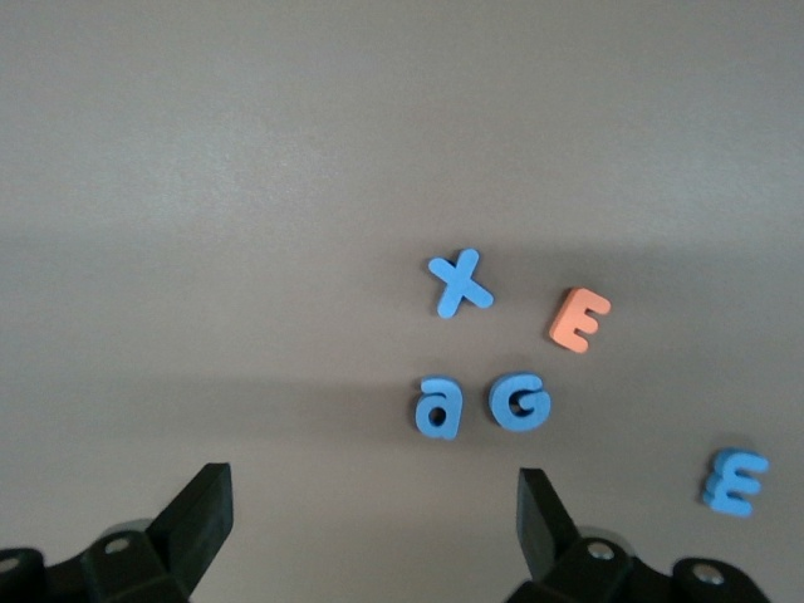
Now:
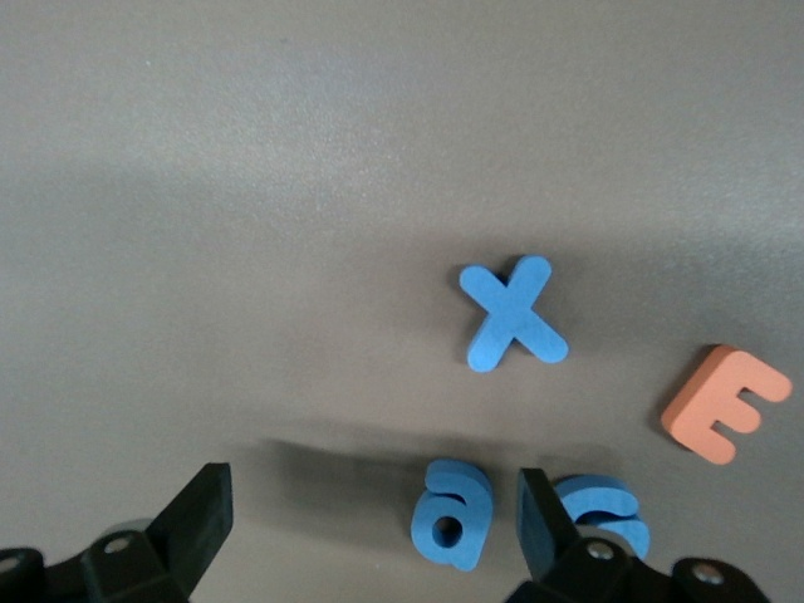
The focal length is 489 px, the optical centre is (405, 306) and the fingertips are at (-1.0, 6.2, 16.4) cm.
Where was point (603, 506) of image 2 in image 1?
[523, 386]
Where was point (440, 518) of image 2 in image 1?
[432, 409]
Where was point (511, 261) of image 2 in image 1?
[456, 253]
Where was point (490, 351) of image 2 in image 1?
[450, 305]
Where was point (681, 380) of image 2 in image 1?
[556, 309]
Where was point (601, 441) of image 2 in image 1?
[518, 350]
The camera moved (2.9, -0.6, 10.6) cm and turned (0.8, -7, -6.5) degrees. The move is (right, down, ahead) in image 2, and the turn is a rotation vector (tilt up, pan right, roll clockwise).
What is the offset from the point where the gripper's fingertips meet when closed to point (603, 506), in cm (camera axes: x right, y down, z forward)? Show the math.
Same point in image 1: (523, 386)
Lens distortion: small
Corrected for the turn = (523, 386) rotated by (-0.8, 7, 6.5) degrees = (578, 413)
Parallax in y = 413 − 506 = -93 px
Pixels from centre = 413 − 306 = 107 px
Depth = (focal length × move down − pixels from centre × move ahead) ÷ parallax = (489 × (-0.6) − 107 × 10.6) ÷ (-93) = (-293.4 − 1134.2) ÷ (-93) = -1427.6 ÷ (-93) = 15.4 cm
Right of the camera = (x − centre x) × depth ÷ focal length = (603 − 405) × 15.4 ÷ 489 = 6.2 cm
Down from the camera = (y − centre y) × depth ÷ focal length = (506 − 306) × 15.4 ÷ 489 = 6.3 cm
Offset = (right, down, depth) − fingertips = (6.2, 6.3, 15.4) − (-1.0, 6.2, 16.4) = (7.2, 0.1, -1.0) cm
Between the fingers? no
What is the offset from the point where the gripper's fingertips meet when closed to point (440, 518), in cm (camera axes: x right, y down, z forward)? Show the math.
Same point in image 1: (432, 409)
Lens distortion: small
Corrected for the turn = (432, 409) rotated by (-0.8, 7, 6.5) degrees = (480, 423)
Parallax in y = 423 − 518 = -95 px
Pixels from centre = 423 − 306 = 117 px
Depth = (focal length × move down − pixels from centre × move ahead) ÷ parallax = (489 × (-0.6) − 117 × 10.6) ÷ (-95) = (-293.4 − 1240.2) ÷ (-95) = -1533.6 ÷ (-95) = 16.1 cm
Right of the camera = (x − centre x) × depth ÷ focal length = (440 − 405) × 16.1 ÷ 489 = 1.2 cm
Down from the camera = (y − centre y) × depth ÷ focal length = (518 − 306) × 16.1 ÷ 489 = 7.0 cm
Offset = (right, down, depth) − fingertips = (1.2, 7.0, 16.1) − (-1.0, 6.2, 16.4) = (2.2, 0.8, -0.3) cm
Between the fingers? maybe
